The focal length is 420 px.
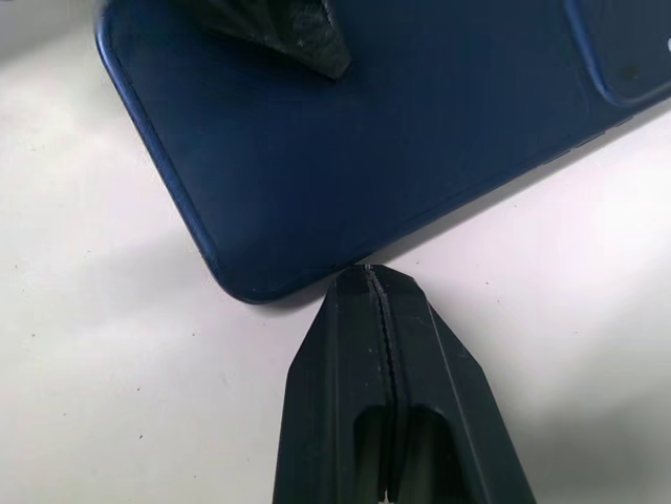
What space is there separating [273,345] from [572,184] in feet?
0.292

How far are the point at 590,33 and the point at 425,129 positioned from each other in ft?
0.162

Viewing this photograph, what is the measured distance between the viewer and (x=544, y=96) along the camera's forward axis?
3.84 inches

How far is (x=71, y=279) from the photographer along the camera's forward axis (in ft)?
0.324

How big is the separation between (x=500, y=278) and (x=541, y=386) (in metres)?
0.029

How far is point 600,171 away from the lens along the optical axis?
0.111 metres

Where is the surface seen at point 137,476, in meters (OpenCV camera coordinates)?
(-0.046, 0.054, 0.097)

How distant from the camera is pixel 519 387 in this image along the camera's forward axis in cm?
10.2

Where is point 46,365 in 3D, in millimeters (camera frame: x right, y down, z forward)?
(-68, 27, 98)

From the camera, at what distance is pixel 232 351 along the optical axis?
99mm

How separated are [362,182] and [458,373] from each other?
0.048m

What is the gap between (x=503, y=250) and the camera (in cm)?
10.6

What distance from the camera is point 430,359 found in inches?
2.50

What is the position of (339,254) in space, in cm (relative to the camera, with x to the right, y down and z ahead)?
(0.2, 0.1, 9.3)

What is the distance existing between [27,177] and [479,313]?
115mm

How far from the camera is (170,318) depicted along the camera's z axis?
0.099m

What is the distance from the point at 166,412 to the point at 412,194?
0.078 m

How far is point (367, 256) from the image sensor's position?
0.097 m
